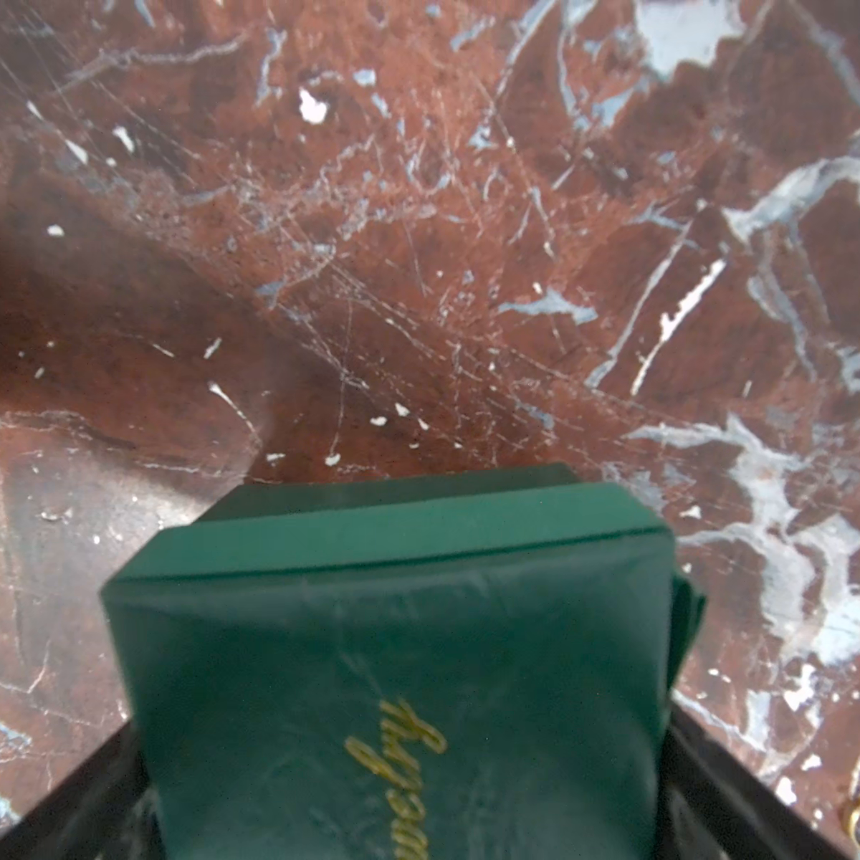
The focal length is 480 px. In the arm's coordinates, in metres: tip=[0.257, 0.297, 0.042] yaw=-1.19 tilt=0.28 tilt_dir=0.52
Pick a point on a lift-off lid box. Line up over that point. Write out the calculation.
Lift-off lid box: at (388, 641)
Going straight down, the gripper lands at: (409, 708)
Error right in the image: about -0.002 m
Error up in the image: about 0.027 m
Image right, in the arm's axes = (cos(yaw), sin(yaw)) = (cos(-1.19), sin(-1.19)) = (0.372, -0.928)
Image up, in the arm's axes = (-sin(yaw), cos(yaw)) = (0.928, 0.372)
Move = error right * image right + error up * image up = -0.002 * (0.372, -0.928) + 0.027 * (0.928, 0.372) = (0.024, 0.012) m
Target = tip + move = (0.257, 0.297) + (0.024, 0.012) = (0.281, 0.309) m
Length of the move = sqrt(0.024^2 + 0.012^2) = 0.027 m
Lined up to begin with (within 0.02 m)? 0.027 >= 0.02, so no
